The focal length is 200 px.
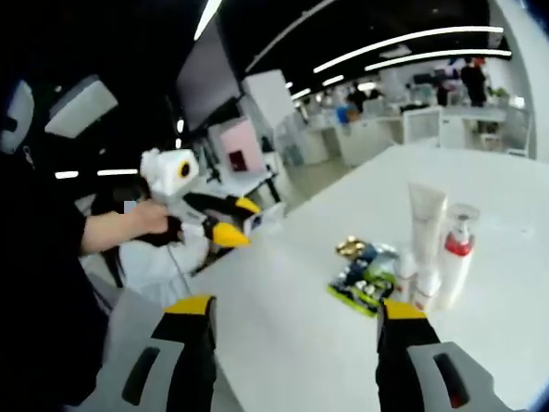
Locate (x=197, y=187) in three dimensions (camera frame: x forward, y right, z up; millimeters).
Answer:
(310, -128, 31)

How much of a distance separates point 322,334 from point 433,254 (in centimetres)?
20.8

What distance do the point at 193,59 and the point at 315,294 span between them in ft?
3.142

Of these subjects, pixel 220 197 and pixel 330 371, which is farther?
pixel 220 197

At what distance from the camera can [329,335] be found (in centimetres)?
25.4

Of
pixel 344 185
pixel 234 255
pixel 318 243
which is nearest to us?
pixel 318 243

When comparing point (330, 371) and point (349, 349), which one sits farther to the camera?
point (349, 349)

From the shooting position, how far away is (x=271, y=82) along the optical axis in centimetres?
421.6

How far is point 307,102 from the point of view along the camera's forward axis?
183.98 inches

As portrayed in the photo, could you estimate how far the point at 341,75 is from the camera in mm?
4301

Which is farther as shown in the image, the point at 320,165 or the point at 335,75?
the point at 335,75

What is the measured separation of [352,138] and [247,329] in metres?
2.860

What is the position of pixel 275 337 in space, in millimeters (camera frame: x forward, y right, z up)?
(289, -3, -229)

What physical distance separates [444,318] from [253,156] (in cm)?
76.8

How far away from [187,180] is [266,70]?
534.4cm

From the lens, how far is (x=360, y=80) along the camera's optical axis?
13.540 ft

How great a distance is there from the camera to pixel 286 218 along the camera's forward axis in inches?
26.93

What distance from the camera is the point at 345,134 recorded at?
2674 millimetres

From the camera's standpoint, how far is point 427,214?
187mm

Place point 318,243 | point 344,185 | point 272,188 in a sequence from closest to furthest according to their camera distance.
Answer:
point 318,243
point 344,185
point 272,188

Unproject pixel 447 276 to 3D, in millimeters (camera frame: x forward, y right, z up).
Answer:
(165, 218, -90)

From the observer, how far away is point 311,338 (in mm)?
262

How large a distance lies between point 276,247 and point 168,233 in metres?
0.308
